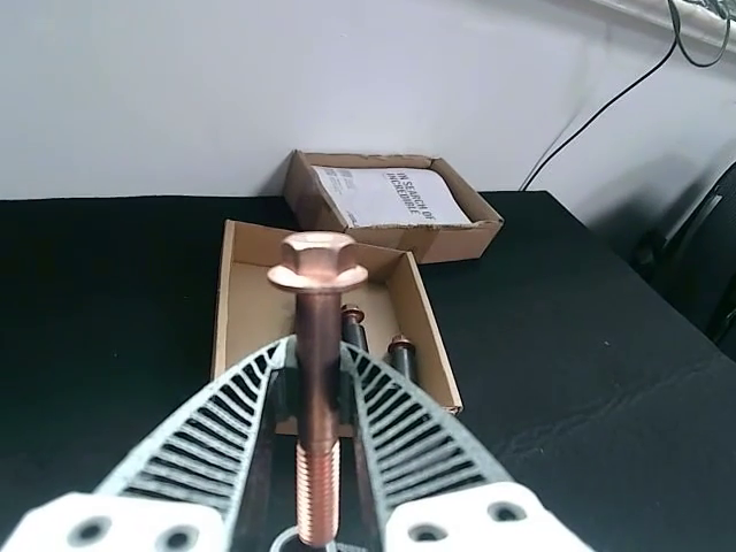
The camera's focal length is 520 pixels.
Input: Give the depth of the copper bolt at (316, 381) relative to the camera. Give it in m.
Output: Roughly 0.118m.
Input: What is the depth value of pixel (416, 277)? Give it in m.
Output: I'd estimate 0.409m.
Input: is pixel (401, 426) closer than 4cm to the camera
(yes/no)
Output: no
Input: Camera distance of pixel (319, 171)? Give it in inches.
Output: It's 19.3in away.
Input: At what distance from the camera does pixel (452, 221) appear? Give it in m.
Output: 0.512m, roughly.
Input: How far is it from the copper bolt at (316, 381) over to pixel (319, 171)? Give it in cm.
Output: Close to 38.9cm.
